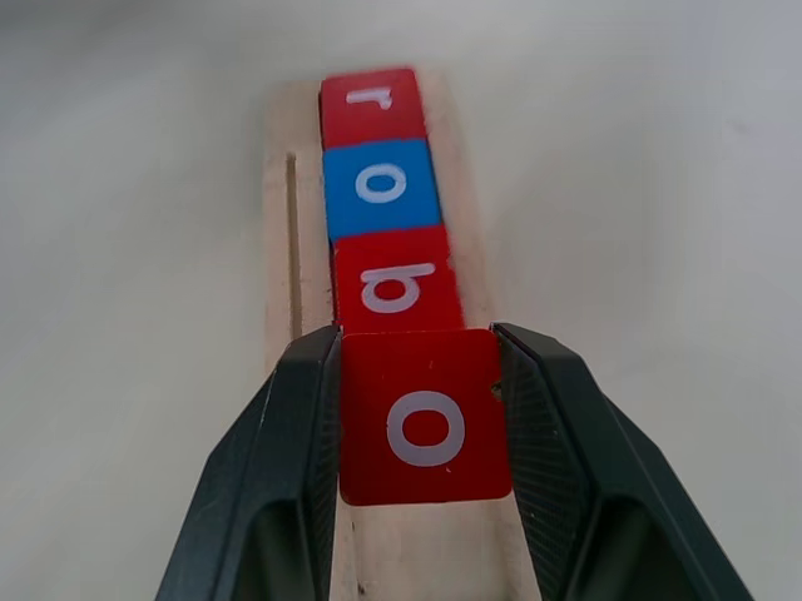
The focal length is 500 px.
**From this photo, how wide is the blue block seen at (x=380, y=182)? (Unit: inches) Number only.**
1.3

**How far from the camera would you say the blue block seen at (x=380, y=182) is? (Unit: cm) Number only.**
15.0

